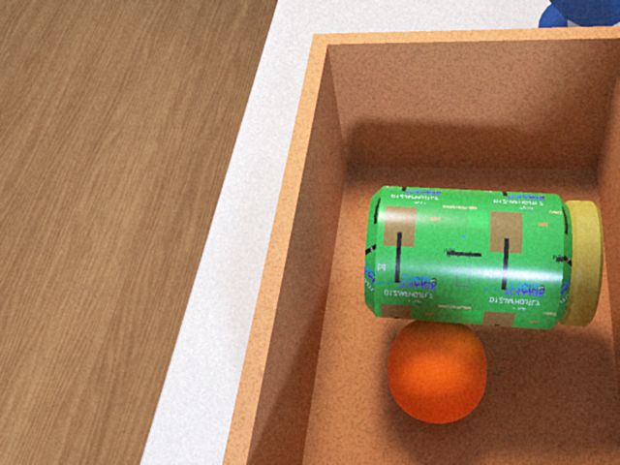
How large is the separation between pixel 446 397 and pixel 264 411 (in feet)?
0.351

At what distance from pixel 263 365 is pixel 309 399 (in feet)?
0.378

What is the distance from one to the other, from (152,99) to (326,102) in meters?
1.293

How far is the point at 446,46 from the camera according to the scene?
484mm

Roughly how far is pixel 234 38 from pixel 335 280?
1.385m

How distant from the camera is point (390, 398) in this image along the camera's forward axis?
471 mm

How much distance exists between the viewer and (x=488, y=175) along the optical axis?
1.848ft

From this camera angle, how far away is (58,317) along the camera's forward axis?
55.24 inches

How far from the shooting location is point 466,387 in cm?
41.8

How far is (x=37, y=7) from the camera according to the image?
78.90 inches

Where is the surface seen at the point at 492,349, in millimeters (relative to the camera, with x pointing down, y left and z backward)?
(72, -112, -480)

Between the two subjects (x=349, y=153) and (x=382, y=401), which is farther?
(x=349, y=153)

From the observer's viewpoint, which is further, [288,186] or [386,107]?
[386,107]

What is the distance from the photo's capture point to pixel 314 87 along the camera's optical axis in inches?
18.64

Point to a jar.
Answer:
(482, 258)

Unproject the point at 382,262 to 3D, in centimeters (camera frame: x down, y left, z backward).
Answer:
(1.5, -3.7, -40.0)

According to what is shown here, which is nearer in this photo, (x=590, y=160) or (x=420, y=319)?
(x=420, y=319)

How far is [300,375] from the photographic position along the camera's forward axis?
44.3cm
